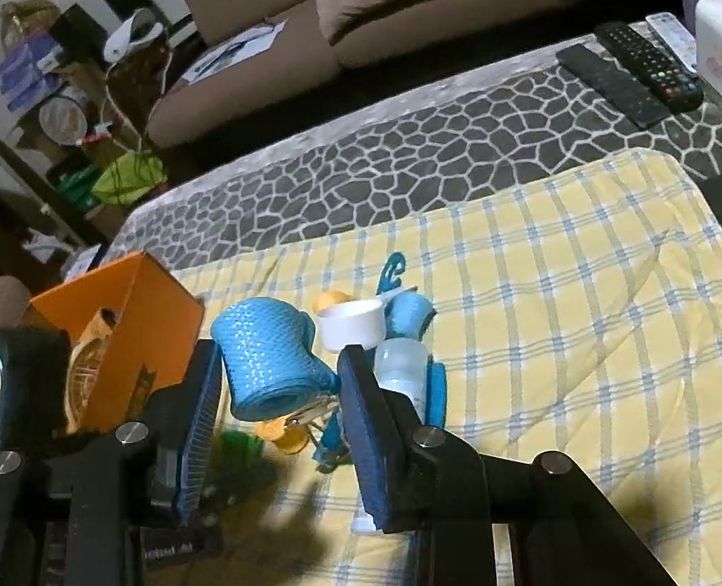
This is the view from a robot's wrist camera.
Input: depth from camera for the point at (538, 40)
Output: Approx. 29.7 inches.
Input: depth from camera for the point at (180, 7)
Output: Approx. 52.1 inches.
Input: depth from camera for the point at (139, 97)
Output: Approx. 40.1 inches.
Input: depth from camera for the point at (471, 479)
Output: Approx. 2.8 inches.
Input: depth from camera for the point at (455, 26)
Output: Approx. 29.3 inches.
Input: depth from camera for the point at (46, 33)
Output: Approx. 46.3 inches.
